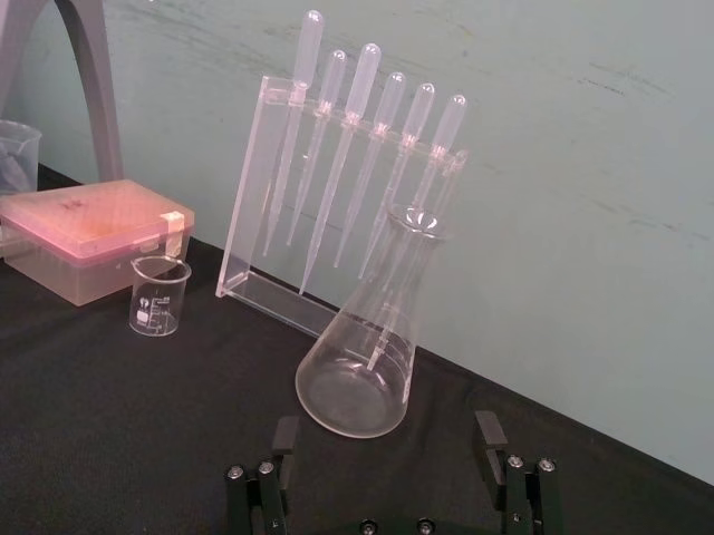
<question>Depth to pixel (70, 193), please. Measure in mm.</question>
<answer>About 355 mm.</answer>
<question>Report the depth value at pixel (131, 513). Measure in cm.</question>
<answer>About 21.4 cm.</answer>
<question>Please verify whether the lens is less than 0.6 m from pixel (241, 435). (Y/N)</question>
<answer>Y.</answer>
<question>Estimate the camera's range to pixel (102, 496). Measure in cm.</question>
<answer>About 21.6 cm.</answer>
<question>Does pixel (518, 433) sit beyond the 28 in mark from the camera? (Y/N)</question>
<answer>N.</answer>
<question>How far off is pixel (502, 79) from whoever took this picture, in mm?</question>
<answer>About 558 mm.</answer>
